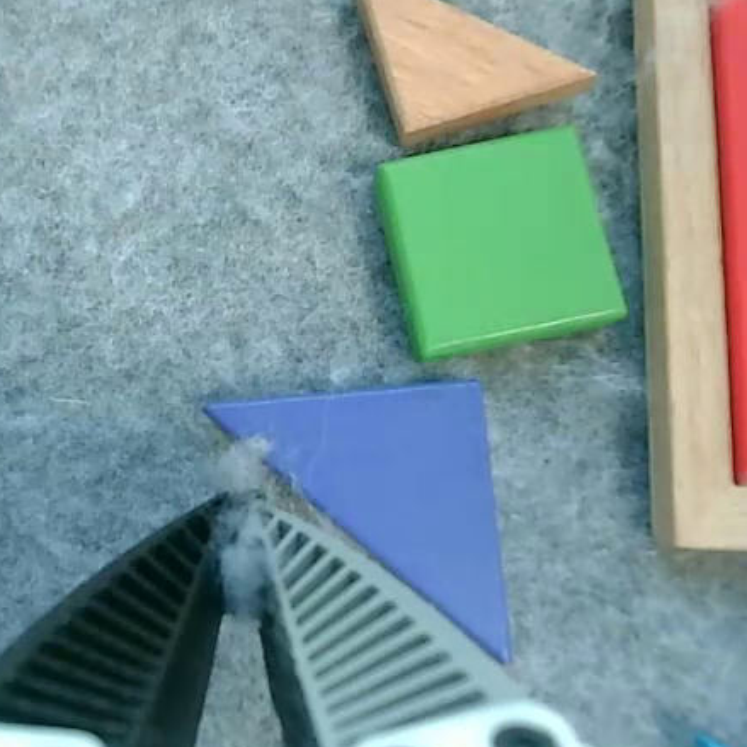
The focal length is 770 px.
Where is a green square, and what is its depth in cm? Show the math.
Position in the image: (497, 240)
Opposite edges: (392, 268), (599, 219)
Apparent size = √((599 − 392)² + (268 − 219)²) = 213 px
Real size ≈ 3.5 cm
Depth = focal length × real size ÷ apparent size = 770 × 3.5 ÷ 213 = 12.7 cm
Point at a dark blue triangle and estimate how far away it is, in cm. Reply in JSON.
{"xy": [393, 484], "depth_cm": 12.6}
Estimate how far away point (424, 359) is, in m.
0.129
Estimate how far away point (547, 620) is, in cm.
13.1
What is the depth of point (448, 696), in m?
0.080
